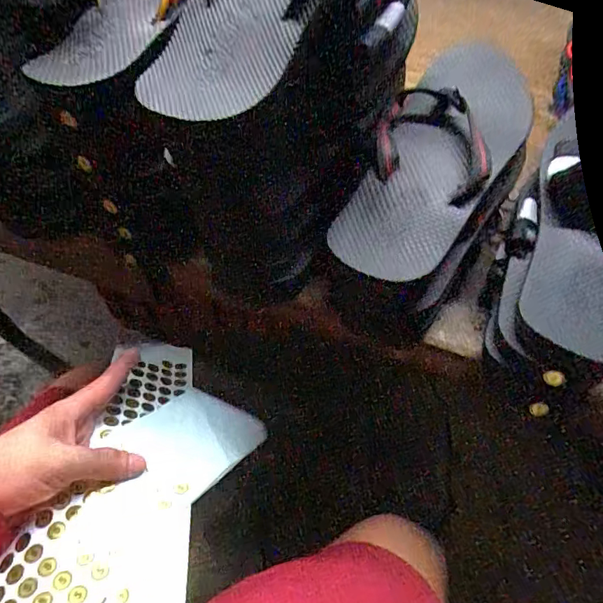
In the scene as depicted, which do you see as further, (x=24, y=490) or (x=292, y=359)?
(x=292, y=359)

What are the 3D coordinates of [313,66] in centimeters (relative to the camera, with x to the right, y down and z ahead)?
(0.7, -14.1, 27.7)

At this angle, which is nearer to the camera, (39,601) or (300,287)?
(39,601)

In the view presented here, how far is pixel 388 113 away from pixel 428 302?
0.528 feet

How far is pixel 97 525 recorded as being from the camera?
12.29 inches

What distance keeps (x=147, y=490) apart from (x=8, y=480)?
9.0 cm

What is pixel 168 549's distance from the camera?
311 mm

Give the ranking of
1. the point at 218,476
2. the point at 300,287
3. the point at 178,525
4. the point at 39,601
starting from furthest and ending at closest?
the point at 300,287
the point at 218,476
the point at 178,525
the point at 39,601

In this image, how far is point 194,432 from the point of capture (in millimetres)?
397

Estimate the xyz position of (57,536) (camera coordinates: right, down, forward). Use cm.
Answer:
(-16.1, 15.5, 30.3)

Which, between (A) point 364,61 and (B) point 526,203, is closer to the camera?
(A) point 364,61

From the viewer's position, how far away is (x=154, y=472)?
1.151 feet

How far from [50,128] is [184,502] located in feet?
0.952

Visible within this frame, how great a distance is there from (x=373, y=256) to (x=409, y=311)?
11.5cm

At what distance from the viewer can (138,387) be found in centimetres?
42.2

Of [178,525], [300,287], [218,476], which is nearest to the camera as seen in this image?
[178,525]

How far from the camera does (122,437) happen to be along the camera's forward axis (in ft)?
1.196

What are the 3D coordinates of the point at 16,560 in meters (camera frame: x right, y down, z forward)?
(-0.183, 0.166, 0.295)

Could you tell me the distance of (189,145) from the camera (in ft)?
0.960

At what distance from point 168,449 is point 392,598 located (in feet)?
0.705

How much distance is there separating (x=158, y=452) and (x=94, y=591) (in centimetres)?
10.0

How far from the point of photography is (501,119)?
1.197ft

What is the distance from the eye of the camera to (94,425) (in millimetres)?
361
